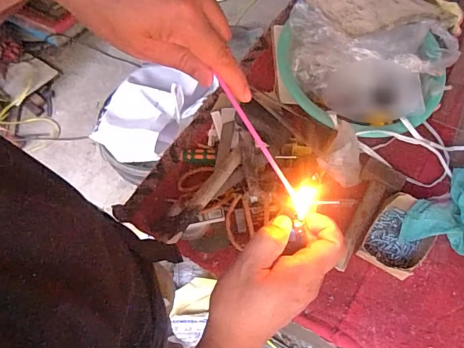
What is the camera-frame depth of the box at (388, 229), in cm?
67.4
